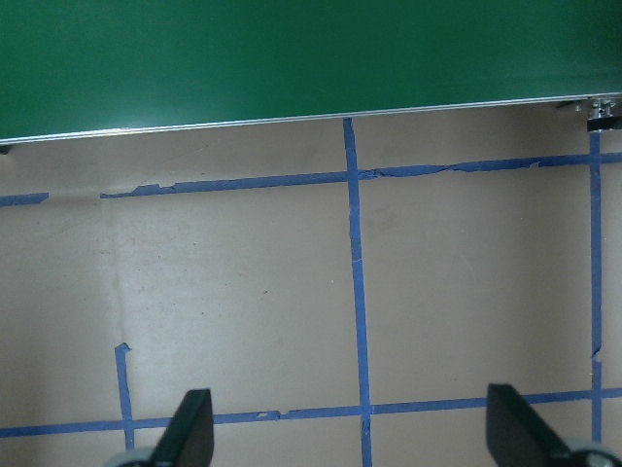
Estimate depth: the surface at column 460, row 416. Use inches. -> The camera is 18.5 inches from the surface at column 460, row 416.
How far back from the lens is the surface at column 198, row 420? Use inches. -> It's about 5.1 inches away.
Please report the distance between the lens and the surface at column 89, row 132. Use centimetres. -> Somewhere near 37.3 centimetres.
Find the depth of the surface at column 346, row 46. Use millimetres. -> 368 millimetres or so.
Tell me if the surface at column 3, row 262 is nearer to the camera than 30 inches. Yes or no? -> Yes
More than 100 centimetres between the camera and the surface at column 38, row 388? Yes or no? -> No
